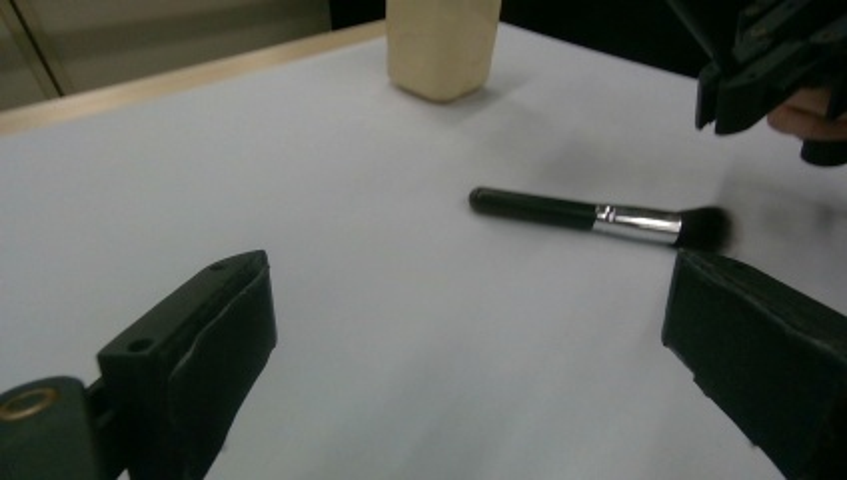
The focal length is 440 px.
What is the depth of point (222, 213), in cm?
26.6
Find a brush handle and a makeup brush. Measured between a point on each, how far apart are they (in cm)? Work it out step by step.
Brush handle: at (556, 213), depth ≈ 27.1 cm
Makeup brush: at (696, 229), depth ≈ 25.9 cm
Difference across the image ≈ 8.2 cm
Depth difference = 27.1 − 25.9 = 1.2 cm
Straight-line distance = √(difference across the image² + depth difference²) = √(8.2² + 1.2²) = 8.3 cm
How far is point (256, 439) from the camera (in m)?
0.17
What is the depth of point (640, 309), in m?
0.23
